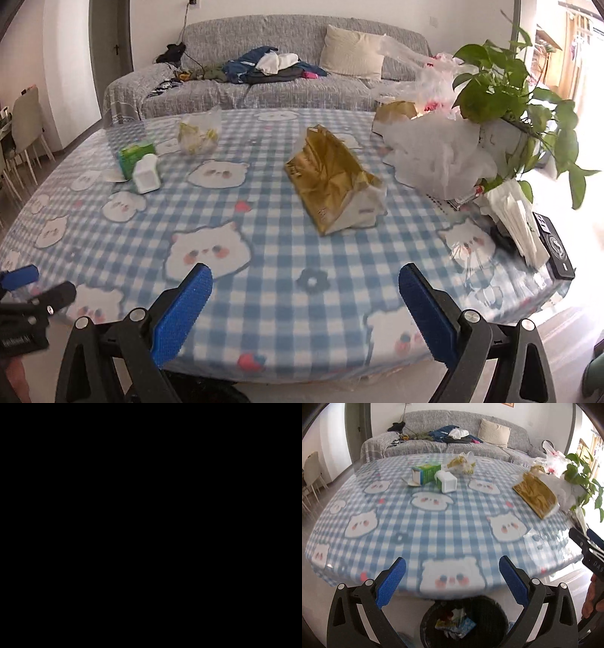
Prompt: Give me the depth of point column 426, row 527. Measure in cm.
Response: 22.0

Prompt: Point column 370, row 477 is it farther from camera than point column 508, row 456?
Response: No.

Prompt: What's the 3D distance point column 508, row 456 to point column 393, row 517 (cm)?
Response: 125.1

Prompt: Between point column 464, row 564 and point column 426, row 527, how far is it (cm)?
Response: 9.9

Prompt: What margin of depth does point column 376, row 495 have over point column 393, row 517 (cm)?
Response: 4.6

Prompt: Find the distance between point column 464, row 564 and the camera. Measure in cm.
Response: 18.0

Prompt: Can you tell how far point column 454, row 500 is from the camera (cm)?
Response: 27.7

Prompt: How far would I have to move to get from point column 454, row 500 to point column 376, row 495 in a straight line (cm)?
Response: 22.6

